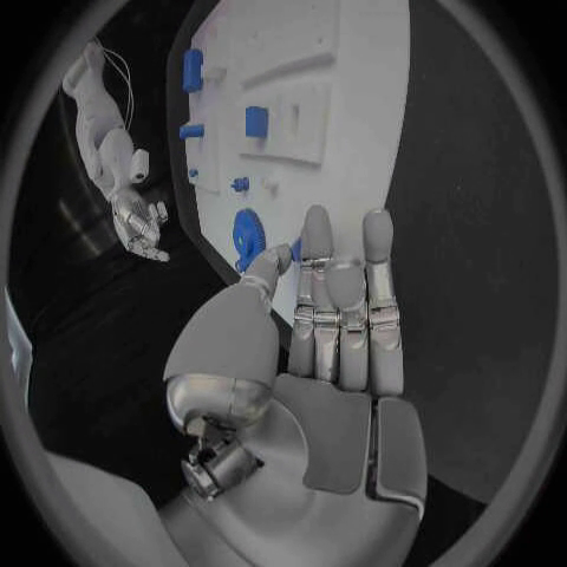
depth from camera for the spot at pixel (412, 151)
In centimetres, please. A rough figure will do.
About 7 cm.
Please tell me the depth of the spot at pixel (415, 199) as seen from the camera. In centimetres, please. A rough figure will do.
About 8 cm.
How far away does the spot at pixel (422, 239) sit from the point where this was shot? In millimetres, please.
About 82 mm.
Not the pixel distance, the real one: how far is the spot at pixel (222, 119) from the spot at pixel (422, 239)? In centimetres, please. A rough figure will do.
About 24 cm.
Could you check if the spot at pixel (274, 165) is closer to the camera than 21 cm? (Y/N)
Y.
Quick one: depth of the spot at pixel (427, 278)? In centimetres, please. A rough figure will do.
About 9 cm.
